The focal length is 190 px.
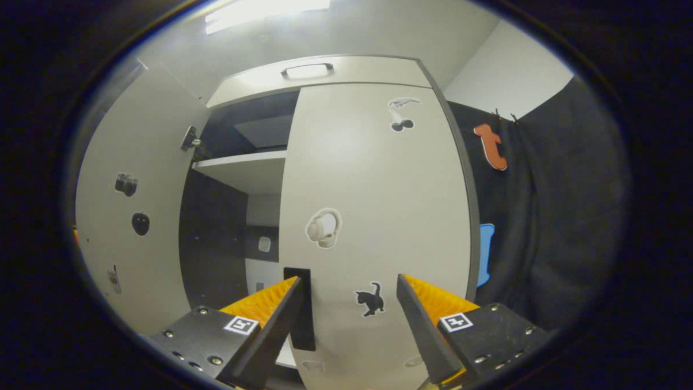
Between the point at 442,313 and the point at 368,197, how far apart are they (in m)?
0.166

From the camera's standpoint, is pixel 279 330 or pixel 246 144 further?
pixel 246 144

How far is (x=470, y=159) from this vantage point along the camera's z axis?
62.2 cm

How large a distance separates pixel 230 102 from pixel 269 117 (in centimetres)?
11.2

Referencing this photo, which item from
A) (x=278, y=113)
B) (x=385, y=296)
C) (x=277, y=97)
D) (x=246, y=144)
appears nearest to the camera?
(x=385, y=296)

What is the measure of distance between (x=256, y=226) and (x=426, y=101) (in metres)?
0.574

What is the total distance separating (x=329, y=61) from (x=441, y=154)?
338 millimetres

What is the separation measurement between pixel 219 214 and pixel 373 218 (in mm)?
407

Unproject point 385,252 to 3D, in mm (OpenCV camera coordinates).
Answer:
(46, 76, 203)

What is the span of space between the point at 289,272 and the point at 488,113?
115.5cm

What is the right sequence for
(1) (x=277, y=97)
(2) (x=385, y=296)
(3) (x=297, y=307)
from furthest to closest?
(1) (x=277, y=97) → (2) (x=385, y=296) → (3) (x=297, y=307)

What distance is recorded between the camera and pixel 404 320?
17.8 cm

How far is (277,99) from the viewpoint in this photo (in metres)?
0.330

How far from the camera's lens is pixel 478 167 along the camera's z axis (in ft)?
2.017

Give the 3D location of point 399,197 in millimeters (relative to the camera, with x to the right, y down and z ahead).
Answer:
(65, 3, 220)

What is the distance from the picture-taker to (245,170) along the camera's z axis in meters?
0.353

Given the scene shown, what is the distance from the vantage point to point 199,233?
31.2cm

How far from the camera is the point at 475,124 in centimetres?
66.4

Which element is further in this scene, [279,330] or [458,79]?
[458,79]

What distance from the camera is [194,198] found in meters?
0.304

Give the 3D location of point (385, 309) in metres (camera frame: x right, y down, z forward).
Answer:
(0.048, 0.160, 0.183)

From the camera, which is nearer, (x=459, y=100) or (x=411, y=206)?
(x=411, y=206)

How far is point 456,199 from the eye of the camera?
0.716ft
